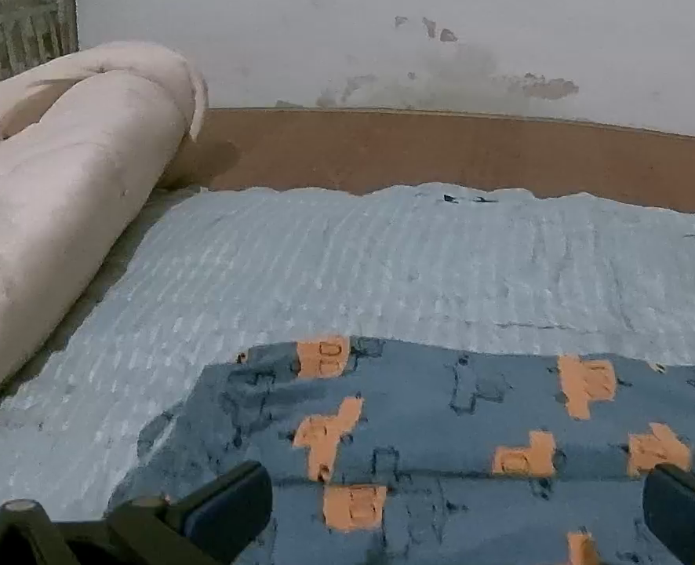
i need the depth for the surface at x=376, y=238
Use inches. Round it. 27
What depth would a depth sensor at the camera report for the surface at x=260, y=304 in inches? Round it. 23
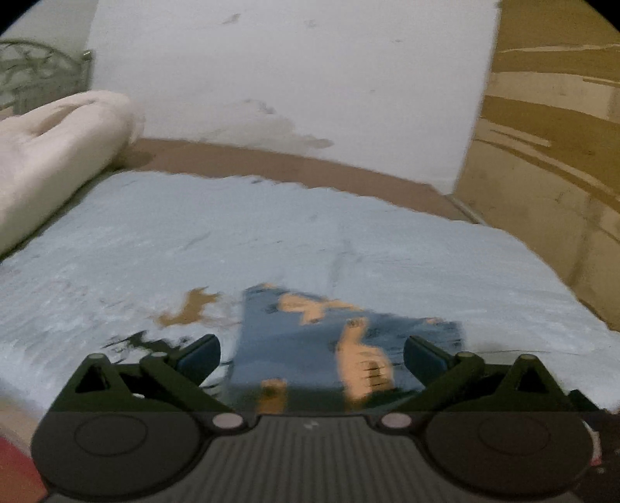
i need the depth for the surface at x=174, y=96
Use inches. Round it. 47
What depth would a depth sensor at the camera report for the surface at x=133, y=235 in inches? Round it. 15
